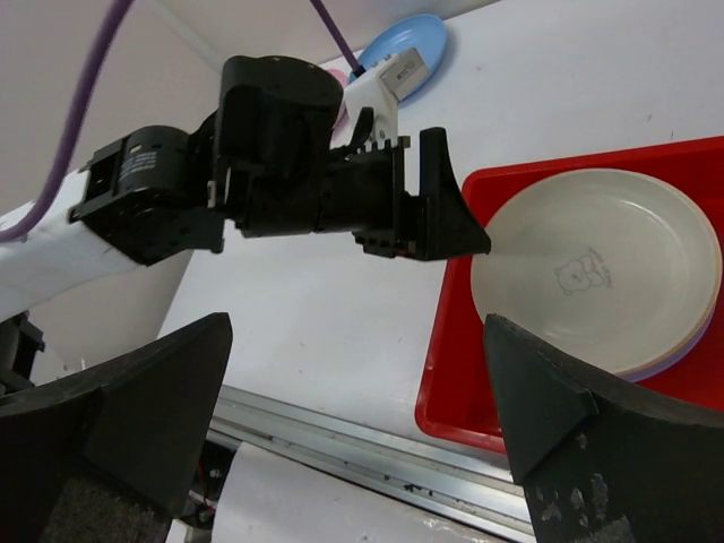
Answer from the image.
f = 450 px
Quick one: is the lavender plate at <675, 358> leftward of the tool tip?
no
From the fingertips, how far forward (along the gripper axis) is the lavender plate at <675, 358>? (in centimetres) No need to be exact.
9
